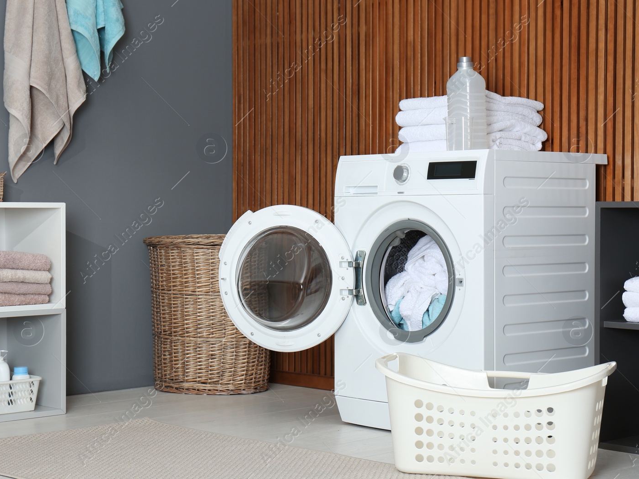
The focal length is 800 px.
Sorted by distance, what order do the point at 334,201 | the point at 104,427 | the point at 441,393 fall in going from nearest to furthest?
1. the point at 441,393
2. the point at 104,427
3. the point at 334,201

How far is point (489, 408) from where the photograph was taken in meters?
2.17

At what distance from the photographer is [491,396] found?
2.16 m

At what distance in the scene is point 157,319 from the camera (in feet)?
11.9

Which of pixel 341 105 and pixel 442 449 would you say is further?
pixel 341 105

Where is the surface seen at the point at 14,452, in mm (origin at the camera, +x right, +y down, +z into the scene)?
(-940, 658, 2462)

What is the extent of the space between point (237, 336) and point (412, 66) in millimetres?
1393

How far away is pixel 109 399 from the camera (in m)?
3.43

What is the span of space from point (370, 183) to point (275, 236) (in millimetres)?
412

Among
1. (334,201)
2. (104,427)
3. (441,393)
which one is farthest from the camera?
(334,201)

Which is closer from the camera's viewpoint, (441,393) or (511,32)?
(441,393)

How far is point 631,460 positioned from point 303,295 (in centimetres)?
121

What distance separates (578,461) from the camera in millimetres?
2108

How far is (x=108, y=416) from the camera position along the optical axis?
3.07 meters

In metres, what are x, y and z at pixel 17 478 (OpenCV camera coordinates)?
(-0.82, 0.65, 2.17)

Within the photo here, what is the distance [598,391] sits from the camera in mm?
2150

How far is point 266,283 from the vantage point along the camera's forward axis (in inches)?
118

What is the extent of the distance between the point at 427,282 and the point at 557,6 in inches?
45.3

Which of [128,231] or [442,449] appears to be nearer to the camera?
[442,449]

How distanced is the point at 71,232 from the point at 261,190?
38.1 inches

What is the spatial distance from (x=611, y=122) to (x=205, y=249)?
173 centimetres

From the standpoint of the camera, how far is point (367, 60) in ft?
11.8

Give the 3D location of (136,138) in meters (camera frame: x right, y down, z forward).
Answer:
(-0.86, -0.48, 3.78)
